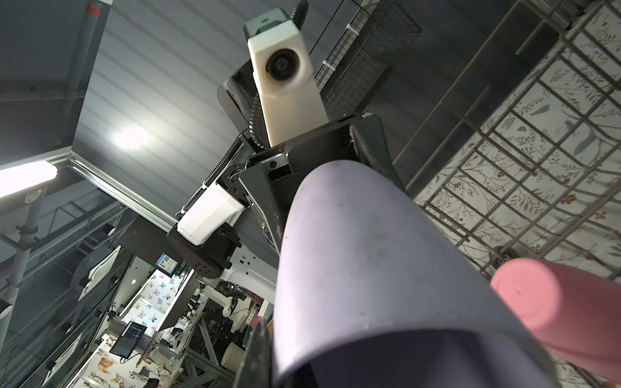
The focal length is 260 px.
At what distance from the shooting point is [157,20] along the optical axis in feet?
2.053

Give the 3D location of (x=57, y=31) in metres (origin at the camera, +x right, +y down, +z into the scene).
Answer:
(-2.050, -1.235, 1.841)

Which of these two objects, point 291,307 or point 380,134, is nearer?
point 291,307

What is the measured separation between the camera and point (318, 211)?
10.2 centimetres

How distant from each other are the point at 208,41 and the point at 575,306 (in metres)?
0.777

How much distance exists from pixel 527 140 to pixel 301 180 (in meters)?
0.525

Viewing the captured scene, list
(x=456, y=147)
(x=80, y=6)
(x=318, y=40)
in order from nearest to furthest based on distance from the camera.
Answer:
(x=318, y=40), (x=456, y=147), (x=80, y=6)

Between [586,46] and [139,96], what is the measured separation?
1.001 m

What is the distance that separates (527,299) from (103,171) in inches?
39.86

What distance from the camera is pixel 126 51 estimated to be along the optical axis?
648 millimetres

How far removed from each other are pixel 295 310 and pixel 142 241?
1.007 meters

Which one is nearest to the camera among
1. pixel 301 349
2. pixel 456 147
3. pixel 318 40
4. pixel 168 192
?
pixel 301 349

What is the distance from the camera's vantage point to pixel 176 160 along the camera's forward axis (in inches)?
29.80

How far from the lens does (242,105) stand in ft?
0.813

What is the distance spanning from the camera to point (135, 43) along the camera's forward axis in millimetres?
642

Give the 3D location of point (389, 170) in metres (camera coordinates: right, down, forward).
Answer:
(0.045, -0.013, 0.159)

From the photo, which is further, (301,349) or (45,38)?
(45,38)

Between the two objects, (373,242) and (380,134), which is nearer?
(373,242)

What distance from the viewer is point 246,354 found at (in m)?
0.070

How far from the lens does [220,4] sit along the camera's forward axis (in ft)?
2.033

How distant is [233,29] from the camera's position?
0.639 metres

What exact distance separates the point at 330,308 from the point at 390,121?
0.726 meters

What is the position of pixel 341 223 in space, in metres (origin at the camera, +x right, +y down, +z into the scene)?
(0.010, 0.009, 0.090)
